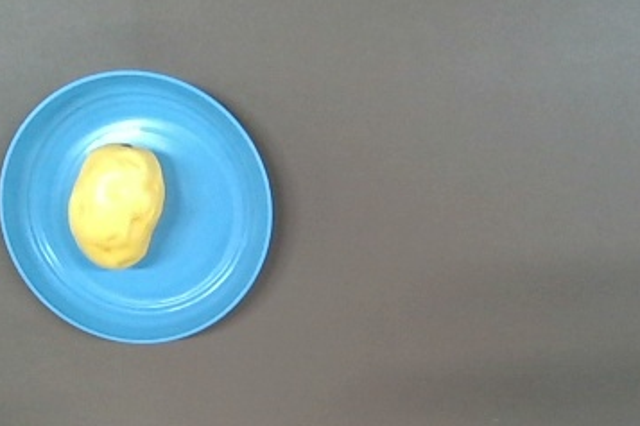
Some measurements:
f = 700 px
**Question:** Measure the width of the potato located at [117, 206] from the image. Use centimeters.
**Answer:** 6.2 centimetres.

**Question:** For the log: distance between the potato located at [117, 206] and the plate located at [214, 231]? Use centimeters.
**Answer:** 8.2 centimetres.

